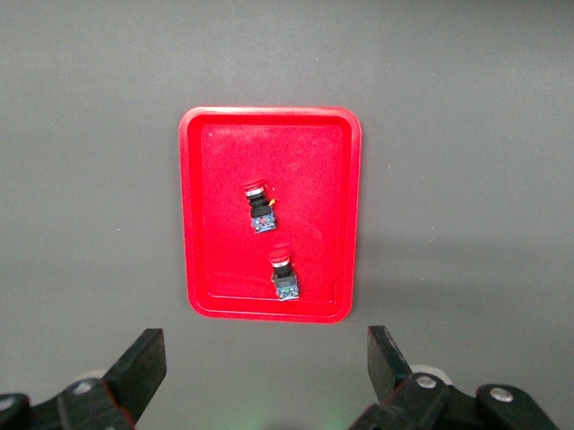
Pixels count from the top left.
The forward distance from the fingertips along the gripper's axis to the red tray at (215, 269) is 41.1 cm.
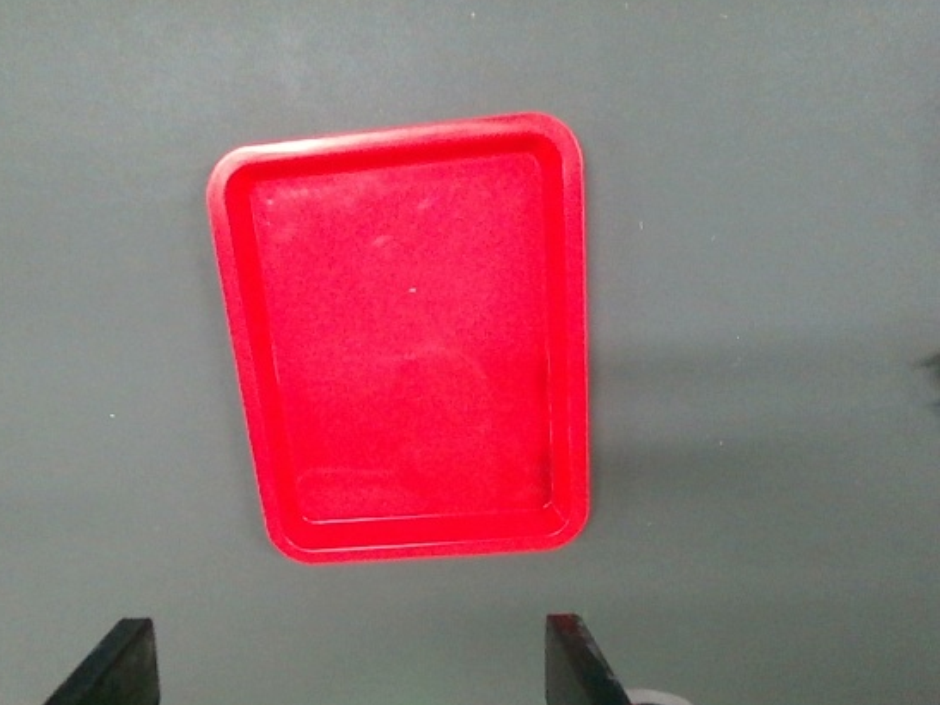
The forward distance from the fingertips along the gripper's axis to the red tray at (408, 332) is 36.6 cm.
